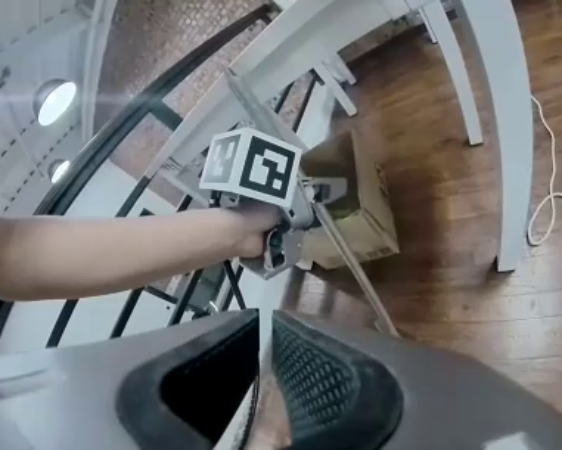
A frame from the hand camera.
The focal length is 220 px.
Q: At what distance from the camera does the spot at (179, 58) appear?
Options: 0.78 m | 1.25 m | 2.01 m | 0.49 m
A: 2.01 m
Q: How far is the spot at (387, 157) from me, looking through this camera?
Options: 5.12 m | 1.71 m | 0.99 m | 2.96 m
A: 0.99 m
Q: Determine the distance from the spot at (177, 74) to the spot at (357, 230).
Options: 1.58 m | 0.36 m | 0.59 m | 0.97 m
A: 0.97 m
Q: Tell me which of the spot at (177, 74) and the spot at (357, 230) is more distant from the lens.
Options: the spot at (357, 230) | the spot at (177, 74)
A: the spot at (177, 74)
Q: How far from the camera would you say the spot at (112, 74) is?
Options: 7.48 m | 4.19 m | 2.35 m | 1.31 m
A: 2.35 m
Q: Quick sanity check: the spot at (224, 55) more than 3 m out from the camera?
Options: No | Yes
A: No
